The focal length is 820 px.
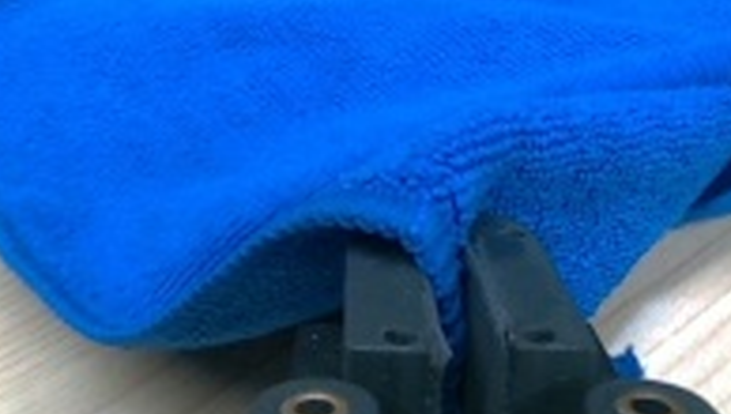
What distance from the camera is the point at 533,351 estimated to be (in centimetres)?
7.9

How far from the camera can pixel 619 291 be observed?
0.566ft

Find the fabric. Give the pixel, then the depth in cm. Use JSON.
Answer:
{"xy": [438, 65], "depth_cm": 20.4}

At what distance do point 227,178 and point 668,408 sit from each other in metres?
0.125

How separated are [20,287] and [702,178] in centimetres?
13.7

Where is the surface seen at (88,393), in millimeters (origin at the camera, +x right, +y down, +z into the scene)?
(-53, 36, 154)

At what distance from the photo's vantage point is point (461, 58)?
20.5 centimetres

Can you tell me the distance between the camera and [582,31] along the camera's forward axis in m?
0.212

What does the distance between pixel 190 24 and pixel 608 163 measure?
0.116 m

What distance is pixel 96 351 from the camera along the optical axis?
159 mm

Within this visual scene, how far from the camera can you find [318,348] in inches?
3.54

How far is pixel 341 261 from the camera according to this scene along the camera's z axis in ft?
0.392

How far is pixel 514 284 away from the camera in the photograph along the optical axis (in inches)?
3.60

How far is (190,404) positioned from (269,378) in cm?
1.6

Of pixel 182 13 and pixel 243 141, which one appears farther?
pixel 182 13

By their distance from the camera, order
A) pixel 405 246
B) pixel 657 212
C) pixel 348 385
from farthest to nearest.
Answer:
pixel 657 212 > pixel 405 246 > pixel 348 385

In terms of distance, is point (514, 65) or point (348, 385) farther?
point (514, 65)

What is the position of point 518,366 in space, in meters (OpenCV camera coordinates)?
(0.015, 0.016, 0.079)
